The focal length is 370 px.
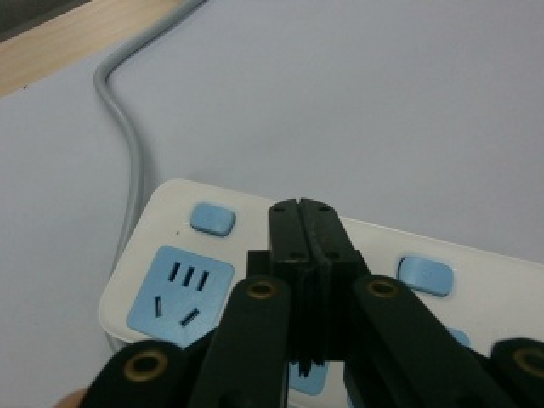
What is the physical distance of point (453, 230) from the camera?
0.559 feet

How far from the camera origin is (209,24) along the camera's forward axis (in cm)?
25.4

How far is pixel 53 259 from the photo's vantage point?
7.39 inches

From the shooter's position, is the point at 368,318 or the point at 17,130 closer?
the point at 368,318

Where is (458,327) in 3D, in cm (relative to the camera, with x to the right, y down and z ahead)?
(6.3, 4.2, 12.5)

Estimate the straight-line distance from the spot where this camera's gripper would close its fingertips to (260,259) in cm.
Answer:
2.7

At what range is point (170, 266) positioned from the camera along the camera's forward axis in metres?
0.147

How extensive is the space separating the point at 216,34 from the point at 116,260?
0.164 metres

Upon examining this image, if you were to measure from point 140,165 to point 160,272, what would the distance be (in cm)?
7.6

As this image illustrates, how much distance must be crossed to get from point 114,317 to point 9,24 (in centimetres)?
173.8

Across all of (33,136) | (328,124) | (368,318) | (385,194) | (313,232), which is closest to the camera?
(368,318)

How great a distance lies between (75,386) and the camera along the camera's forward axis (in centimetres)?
15.9

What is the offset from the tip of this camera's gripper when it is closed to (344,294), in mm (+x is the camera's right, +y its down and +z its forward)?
(7, 12, -35)

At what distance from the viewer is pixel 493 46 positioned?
21.7 cm

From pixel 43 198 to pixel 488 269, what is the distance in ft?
0.724

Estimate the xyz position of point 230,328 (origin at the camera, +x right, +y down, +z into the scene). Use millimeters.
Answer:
(-7, 21, 61)

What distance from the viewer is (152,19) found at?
29.2 cm

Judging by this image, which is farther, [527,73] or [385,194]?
[527,73]

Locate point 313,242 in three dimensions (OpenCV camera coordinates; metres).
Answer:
(0.010, 0.009, 0.087)

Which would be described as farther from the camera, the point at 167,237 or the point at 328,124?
the point at 328,124

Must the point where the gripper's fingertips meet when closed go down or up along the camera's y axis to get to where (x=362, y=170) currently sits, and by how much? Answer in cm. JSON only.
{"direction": "up", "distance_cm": 2.4}

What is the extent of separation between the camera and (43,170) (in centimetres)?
21.5

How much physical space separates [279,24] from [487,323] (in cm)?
21.2

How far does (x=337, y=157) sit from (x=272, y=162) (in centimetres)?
3.4

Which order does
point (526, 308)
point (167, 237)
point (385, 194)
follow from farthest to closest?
point (385, 194) → point (167, 237) → point (526, 308)

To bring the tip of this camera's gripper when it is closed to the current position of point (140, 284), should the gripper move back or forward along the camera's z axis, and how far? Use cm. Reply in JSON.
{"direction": "forward", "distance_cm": 3.1}

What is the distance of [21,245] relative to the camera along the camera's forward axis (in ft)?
0.635
